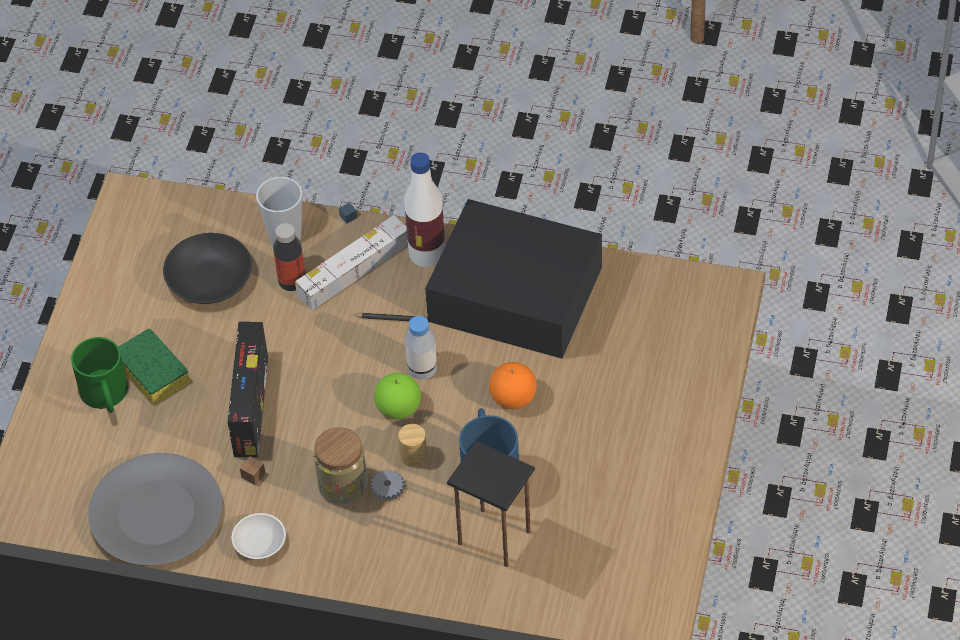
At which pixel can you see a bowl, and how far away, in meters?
[258, 536], 4.254 meters

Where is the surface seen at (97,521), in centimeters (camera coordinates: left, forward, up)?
(57.6, 426.9, -30.3)

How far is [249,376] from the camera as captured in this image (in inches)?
170.19

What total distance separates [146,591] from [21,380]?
1.445 metres

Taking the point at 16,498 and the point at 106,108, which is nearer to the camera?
the point at 16,498

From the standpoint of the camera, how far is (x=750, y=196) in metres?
5.491

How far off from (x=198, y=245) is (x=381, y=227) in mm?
298

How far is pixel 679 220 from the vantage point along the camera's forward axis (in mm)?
5461

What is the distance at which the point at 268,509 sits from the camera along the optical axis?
428.8 centimetres

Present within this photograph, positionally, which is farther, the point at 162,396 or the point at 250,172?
the point at 250,172

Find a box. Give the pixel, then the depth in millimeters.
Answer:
(248, 389), 4308 millimeters

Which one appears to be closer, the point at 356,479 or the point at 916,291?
the point at 356,479

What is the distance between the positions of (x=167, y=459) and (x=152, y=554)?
6.69 inches

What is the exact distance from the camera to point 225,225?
4626 mm

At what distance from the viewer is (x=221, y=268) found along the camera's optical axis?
4.567 meters

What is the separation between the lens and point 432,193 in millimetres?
4439

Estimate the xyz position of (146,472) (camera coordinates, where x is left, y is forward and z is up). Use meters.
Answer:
(0.509, 4.325, -0.233)

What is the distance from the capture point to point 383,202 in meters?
5.514

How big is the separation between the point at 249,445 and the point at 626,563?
0.604 meters
